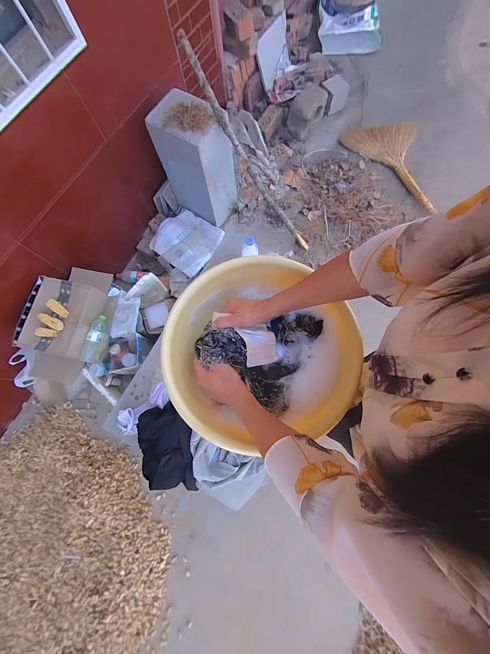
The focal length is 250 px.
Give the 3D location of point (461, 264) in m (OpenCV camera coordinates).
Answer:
(0.235, -0.068, 0.273)

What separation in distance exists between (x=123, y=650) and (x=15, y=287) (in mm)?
1637

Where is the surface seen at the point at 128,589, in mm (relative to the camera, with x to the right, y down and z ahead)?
(-500, 1132, 1087)

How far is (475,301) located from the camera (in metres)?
0.209

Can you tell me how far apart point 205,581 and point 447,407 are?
1447 millimetres

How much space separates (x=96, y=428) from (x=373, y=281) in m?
1.494

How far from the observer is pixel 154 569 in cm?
112.3

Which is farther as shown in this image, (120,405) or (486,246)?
(120,405)

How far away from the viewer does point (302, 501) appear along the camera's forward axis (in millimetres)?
296

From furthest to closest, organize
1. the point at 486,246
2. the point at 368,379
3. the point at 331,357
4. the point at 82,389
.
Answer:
the point at 82,389, the point at 331,357, the point at 368,379, the point at 486,246

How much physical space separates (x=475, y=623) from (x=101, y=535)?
150.8cm

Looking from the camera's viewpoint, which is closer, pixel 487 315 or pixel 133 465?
pixel 487 315

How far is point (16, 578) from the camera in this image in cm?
114.5

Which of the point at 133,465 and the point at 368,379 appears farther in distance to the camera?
the point at 133,465

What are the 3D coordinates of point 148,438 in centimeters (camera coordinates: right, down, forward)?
(-33.0, 38.1, 86.1)

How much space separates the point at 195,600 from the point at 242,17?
301.1cm

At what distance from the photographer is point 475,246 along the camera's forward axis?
247mm

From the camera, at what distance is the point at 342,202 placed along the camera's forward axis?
5.518 feet

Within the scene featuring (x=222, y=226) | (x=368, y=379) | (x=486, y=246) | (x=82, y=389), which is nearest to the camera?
(x=486, y=246)

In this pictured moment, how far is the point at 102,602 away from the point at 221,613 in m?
0.509

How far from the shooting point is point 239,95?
5.617 ft

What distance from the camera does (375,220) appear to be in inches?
64.90

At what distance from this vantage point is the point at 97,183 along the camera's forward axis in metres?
1.321
